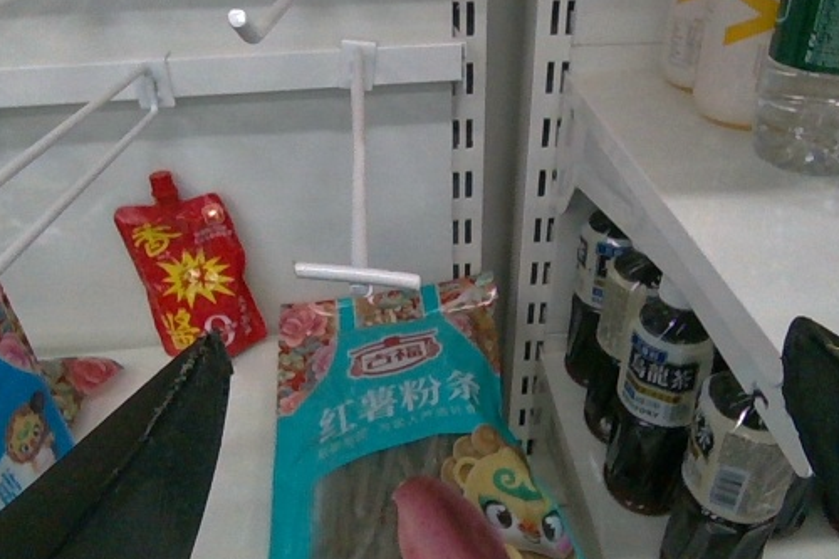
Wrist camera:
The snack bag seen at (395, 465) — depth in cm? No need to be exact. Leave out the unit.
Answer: 45
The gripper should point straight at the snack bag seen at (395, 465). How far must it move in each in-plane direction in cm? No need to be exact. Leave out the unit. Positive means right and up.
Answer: (-4, -30)
